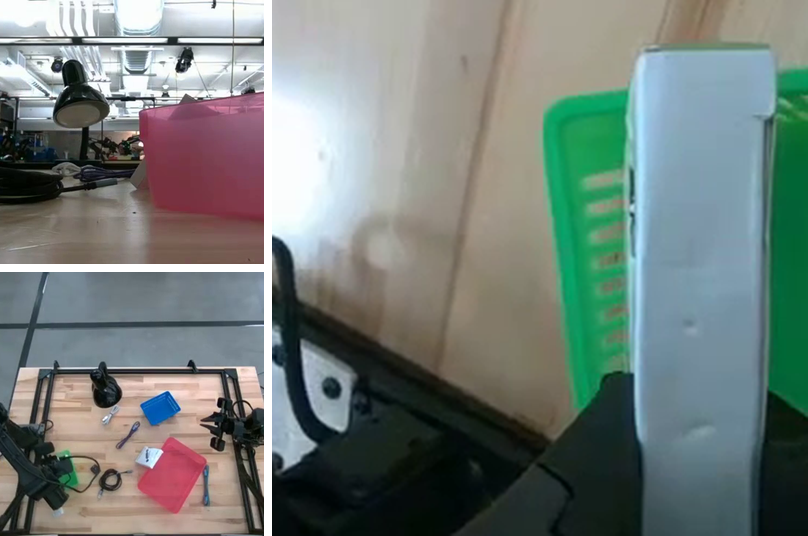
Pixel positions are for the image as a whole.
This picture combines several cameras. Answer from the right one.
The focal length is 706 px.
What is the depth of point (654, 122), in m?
0.075
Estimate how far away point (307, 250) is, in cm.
30.1
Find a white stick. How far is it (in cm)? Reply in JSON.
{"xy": [700, 322], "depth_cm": 7.7}
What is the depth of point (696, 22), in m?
0.202
